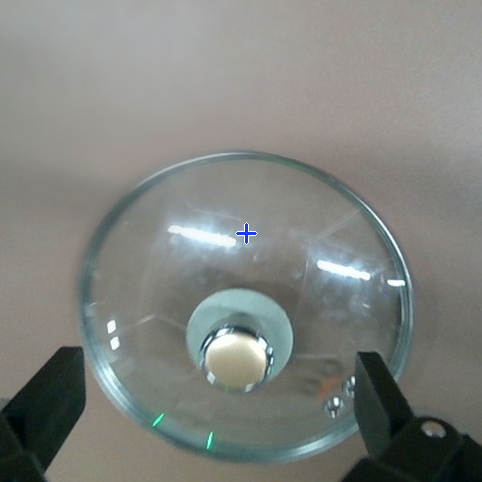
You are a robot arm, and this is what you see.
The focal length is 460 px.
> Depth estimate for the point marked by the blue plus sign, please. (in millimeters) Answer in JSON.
{"value_mm": 319}
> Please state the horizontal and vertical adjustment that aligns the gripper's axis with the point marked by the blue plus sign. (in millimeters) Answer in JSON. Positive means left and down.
{"left_mm": -8, "down_mm": -27}
